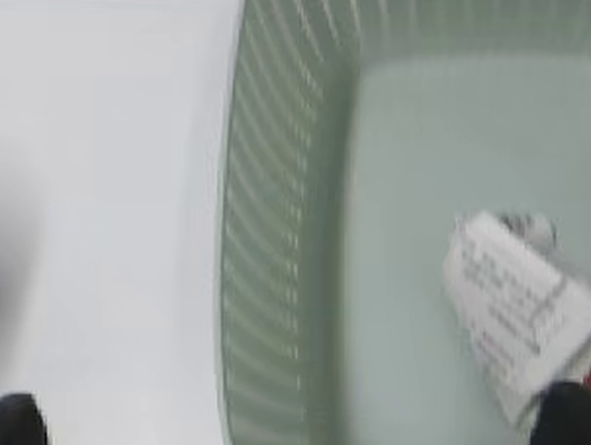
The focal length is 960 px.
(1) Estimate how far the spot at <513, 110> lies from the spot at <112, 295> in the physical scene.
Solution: Around 15.9 centimetres
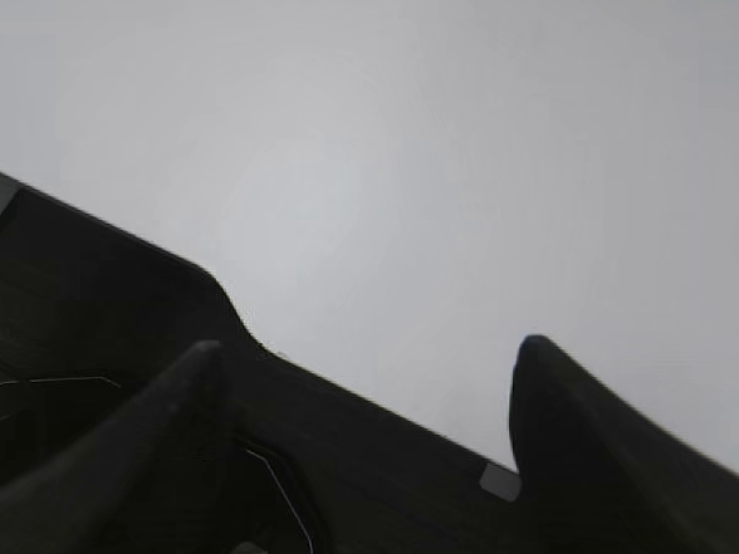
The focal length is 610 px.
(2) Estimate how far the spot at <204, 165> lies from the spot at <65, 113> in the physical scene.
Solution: Around 8.3 centimetres
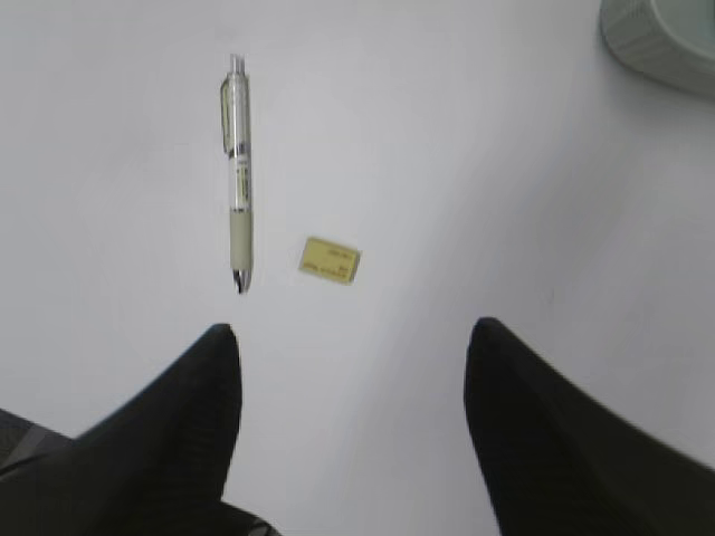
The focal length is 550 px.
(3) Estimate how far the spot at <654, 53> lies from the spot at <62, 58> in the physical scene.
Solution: Around 32.5 centimetres
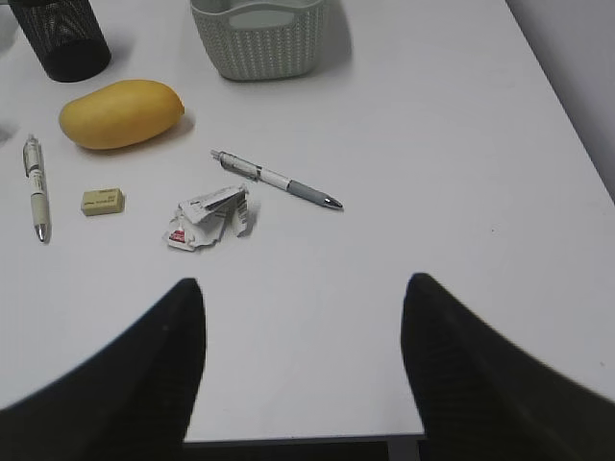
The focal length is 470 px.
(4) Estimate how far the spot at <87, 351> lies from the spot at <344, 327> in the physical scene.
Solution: Around 19.2 centimetres
